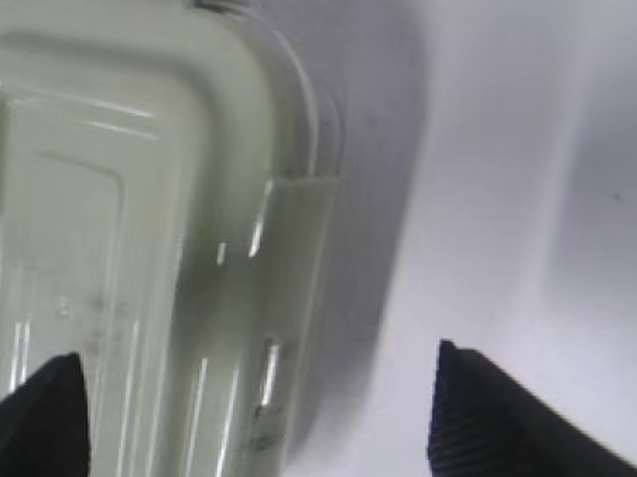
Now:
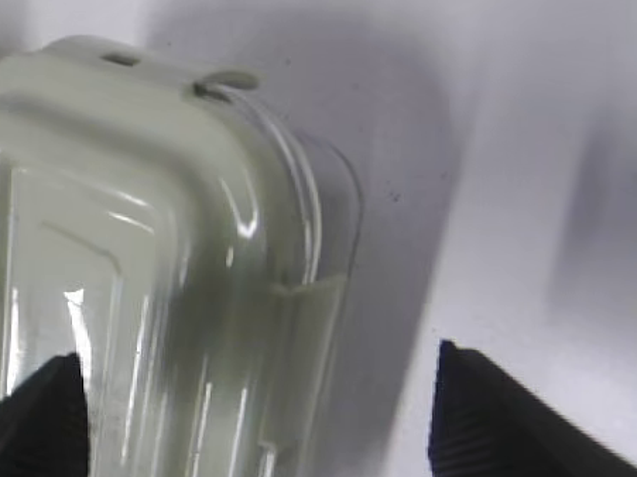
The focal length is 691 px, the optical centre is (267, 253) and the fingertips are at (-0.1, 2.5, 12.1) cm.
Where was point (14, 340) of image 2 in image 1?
[8, 280]
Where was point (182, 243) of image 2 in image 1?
[190, 147]
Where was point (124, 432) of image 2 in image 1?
[130, 349]
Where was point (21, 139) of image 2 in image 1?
[20, 68]
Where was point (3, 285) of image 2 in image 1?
out of view
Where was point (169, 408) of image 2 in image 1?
[177, 311]
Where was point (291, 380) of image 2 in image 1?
[293, 276]
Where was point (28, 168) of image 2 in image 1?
[27, 98]
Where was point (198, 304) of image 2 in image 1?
[205, 204]
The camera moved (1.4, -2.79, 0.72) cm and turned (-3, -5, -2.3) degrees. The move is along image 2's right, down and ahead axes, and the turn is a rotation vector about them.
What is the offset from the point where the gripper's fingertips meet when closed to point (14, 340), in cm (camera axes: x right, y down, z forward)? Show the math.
Same point in image 1: (8, 280)
Lens distortion: small
Corrected for the turn = (8, 280) rotated by (3, 5, 2.3) degrees = (75, 235)
Disparity in y = 235 - 340 = -105 px
Pixels from centre = 235 - 253 = -18 px
Depth = (focal length * move down - pixels from centre * move ahead) / disparity = (691 * (-2.79) - (-18) * 0.72) / (-105) = (-1927.89 - (-12.96)) / (-105) = -1914.93 / (-105) = 18.2 cm
Right of the camera = (x - centre x) * depth / focal length = (14 - 267) * 18.2 / 691 = -6.7 cm
Down from the camera = (y - centre y) * depth / focal length = (340 - 253) * 18.2 / 691 = 2.3 cm
From the fingertips = (right, down, depth) - fingertips = (-6.7, 2.3, 18.2) - (-0.1, 2.5, 12.1) = (-6.6, -0.2, 6.1) cm
Is that point where the fingertips would close? no
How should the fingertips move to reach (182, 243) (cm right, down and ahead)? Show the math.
Same point in image 1: (190, 147)
Lens distortion: small
Corrected for the turn = (190, 147) rotated by (3, 5, 2.3) degrees = (255, 109)
Disparity in y = 109 - 243 = -134 px
Pixels from centre = 109 - 253 = -144 px
Depth = (focal length * move down - pixels from centre * move ahead) / disparity = (691 * (-2.79) - (-144) * 0.72) / (-134) = (-1927.89 - (-103.68)) / (-134) = -1824.21 / (-134) = 13.6 cm
Right of the camera = (x - centre x) * depth / focal length = (182 - 267) * 13.6 / 691 = -1.7 cm
Down from the camera = (y - centre y) * depth / focal length = (243 - 253) * 13.6 / 691 = -0.2 cm
From the fingertips = (right, down, depth) - fingertips = (-1.7, -0.2, 13.6) - (-0.1, 2.5, 12.1) = (-1.6, -2.7, 1.5) cm
Is that point where the fingertips would close? no
